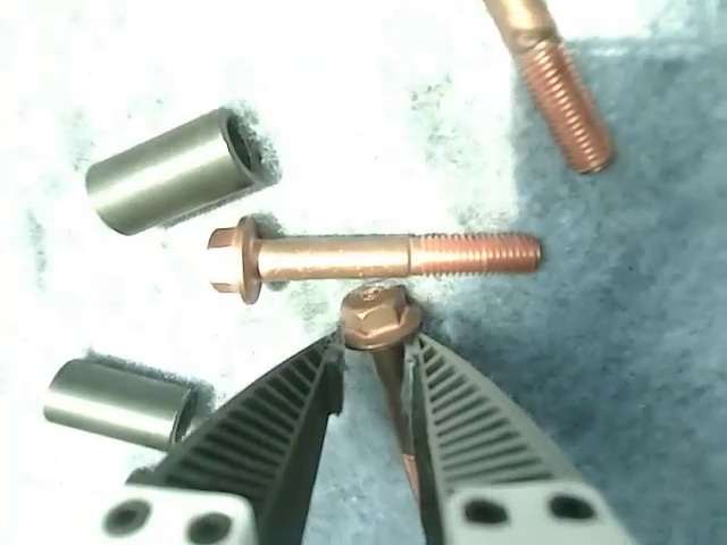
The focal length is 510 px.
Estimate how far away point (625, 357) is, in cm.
13.0
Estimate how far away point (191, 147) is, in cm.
10.4
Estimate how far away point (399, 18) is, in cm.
10.5
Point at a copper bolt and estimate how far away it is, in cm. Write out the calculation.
Position in the image: (243, 260)
Edges: (208, 260), (540, 260)
Span in the image = 540 - 208 = 332 px
Real span ≈ 7.4 cm
Depth = focal length * real span / span in the image = 510 * 7.4 / 332 = 11.4 cm
